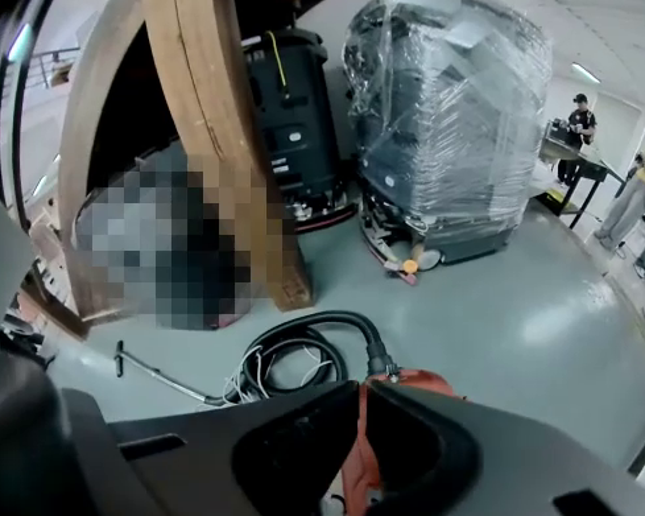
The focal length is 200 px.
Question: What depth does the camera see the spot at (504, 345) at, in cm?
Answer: 55.9 centimeters

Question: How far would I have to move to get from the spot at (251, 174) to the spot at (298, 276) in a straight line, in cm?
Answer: 39.9 centimeters

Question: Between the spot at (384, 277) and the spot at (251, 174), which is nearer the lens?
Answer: the spot at (251, 174)

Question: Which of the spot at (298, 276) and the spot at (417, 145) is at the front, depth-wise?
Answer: the spot at (417, 145)

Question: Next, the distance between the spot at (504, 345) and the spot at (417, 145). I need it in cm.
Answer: 85.0 centimeters

